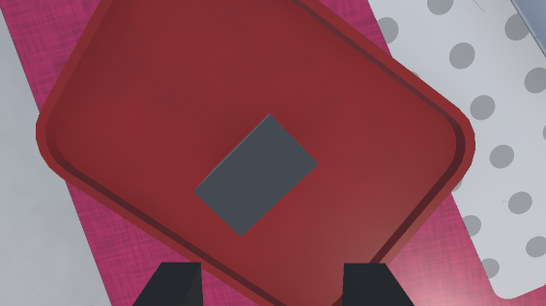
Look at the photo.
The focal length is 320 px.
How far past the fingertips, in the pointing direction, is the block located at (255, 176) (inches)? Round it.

2 inches

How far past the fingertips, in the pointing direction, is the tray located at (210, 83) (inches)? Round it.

4 inches

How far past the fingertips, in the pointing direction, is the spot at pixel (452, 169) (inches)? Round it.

4 inches

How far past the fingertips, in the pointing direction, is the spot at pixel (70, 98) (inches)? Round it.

4 inches

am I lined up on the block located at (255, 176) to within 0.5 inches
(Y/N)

N

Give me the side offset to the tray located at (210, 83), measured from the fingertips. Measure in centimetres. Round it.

left: 4 centimetres

